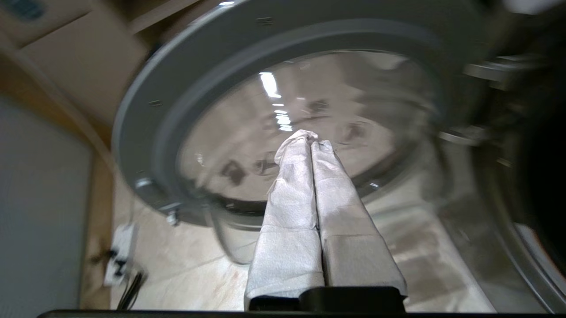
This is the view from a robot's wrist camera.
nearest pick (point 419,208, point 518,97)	point 518,97
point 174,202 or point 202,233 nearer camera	point 174,202
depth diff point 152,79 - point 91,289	-33 inches
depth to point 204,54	11 inches
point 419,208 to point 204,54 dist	33 inches
